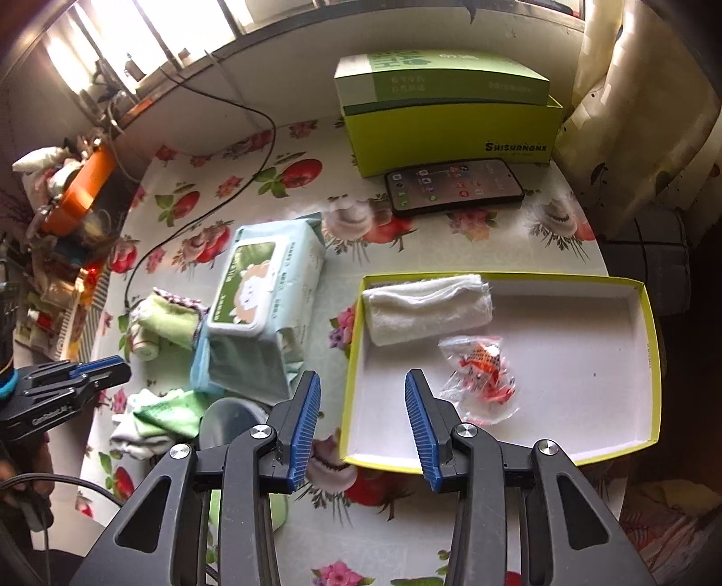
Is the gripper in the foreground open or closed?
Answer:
The gripper in the foreground is open.
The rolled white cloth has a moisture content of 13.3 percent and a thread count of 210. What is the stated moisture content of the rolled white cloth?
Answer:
13.3 percent
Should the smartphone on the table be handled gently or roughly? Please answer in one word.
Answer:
Gently
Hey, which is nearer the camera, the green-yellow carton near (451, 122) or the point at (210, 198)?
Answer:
The green-yellow carton near (451, 122).
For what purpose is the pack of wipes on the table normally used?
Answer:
Wiping and cleaning
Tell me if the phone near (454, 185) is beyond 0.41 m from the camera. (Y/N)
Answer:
N.
